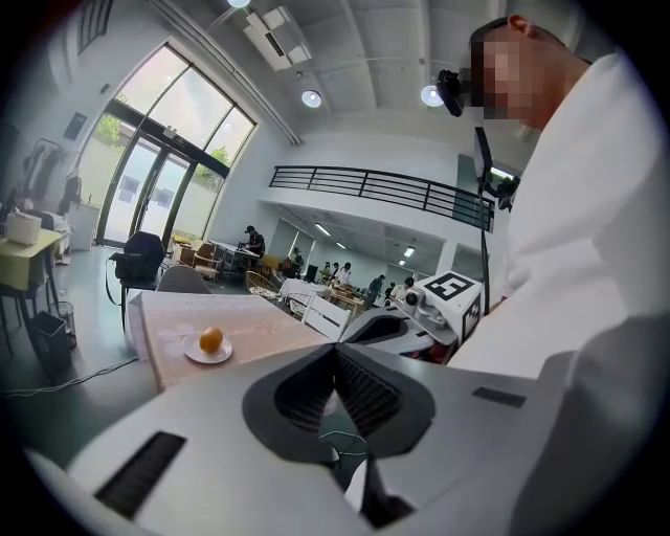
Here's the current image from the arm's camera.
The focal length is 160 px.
Out of the food @ (213, 340) and the surface at (291, 161), the one further from the camera is the surface at (291, 161).
Out of the surface at (217, 282) and the surface at (244, 164), the one further from the camera is the surface at (244, 164).
Out of the surface at (422, 155) and the surface at (370, 246), the one further from the camera is the surface at (370, 246).
Out of the surface at (210, 276) and the surface at (412, 326), the one further from the camera is the surface at (210, 276).
In the real scene, the food @ (213, 340) and the surface at (244, 164) are separated by 4.97 m, point to point.
